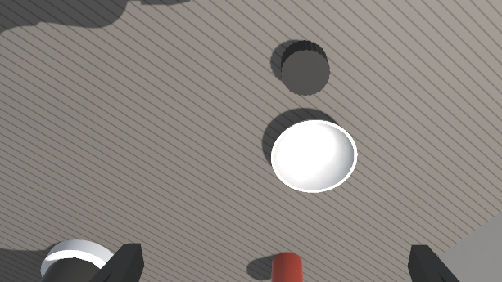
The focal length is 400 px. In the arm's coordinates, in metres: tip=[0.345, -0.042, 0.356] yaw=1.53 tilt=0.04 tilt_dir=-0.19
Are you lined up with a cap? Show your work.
Cap: at (305, 68)
Going straight down, the gripper lands at: (281, 6)
Error right in the image ≈ 0.022 m
Error up in the image ≈ -0.048 m
Image right, in the arm's axes = (cos(yaw), sin(yaw)) = (cos(1.53), sin(1.53)) = (0.041, 0.999)
Image up, in the arm's axes = (-sin(yaw), cos(yaw)) = (-0.999, 0.041)
Move = error right × image right + error up × image up = 0.022 × (0.041, 0.999) + (-0.048) × (-0.999, 0.041) = (0.049, 0.020) m
Target = tip + move = (0.345, -0.042) + (0.049, 0.020) = (0.394, -0.022) m
Distance to move = √(0.049² + 0.020²) = 0.053 m
Lined up (within 0.02 m)? 0.053 ≥ 0.02, so no
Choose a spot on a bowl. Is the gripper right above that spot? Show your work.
Bowl: at (314, 155)
Going straight down, the gripper lands at: (281, 6)
Error right in the image ≈ 0.036 m
Error up in the image ≈ -0.157 m
Image right, in the arm's axes = (cos(yaw), sin(yaw)) = (cos(1.53), sin(1.53)) = (0.041, 0.999)
Image up, in the arm's axes = (-sin(yaw), cos(yaw)) = (-0.999, 0.041)
Move = error right × image right + error up × image up = 0.036 × (0.041, 0.999) + (-0.157) × (-0.999, 0.041) = (0.158, 0.030) m
Target = tip + move = (0.345, -0.042) + (0.158, 0.030) = (0.503, -0.012) m
Distance to move = √(0.158² + 0.030²) = 0.161 m
Lined up (within 0.02 m)? 0.161 ≥ 0.02, so no
